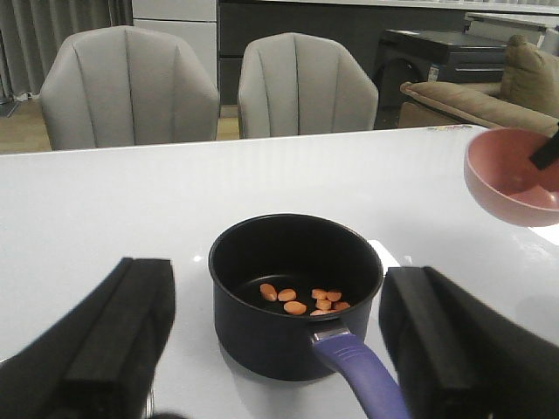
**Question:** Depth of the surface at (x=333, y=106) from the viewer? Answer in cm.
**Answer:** roughly 144.0 cm

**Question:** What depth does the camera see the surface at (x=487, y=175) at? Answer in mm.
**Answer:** roughly 512 mm

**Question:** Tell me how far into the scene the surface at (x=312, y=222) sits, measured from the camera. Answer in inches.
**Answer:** roughly 18.9 in

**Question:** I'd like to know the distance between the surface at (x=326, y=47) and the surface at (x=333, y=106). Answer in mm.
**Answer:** roughly 193 mm

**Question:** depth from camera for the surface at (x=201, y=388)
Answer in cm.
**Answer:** roughly 38.6 cm

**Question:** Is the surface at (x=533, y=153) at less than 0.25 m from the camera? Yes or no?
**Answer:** no

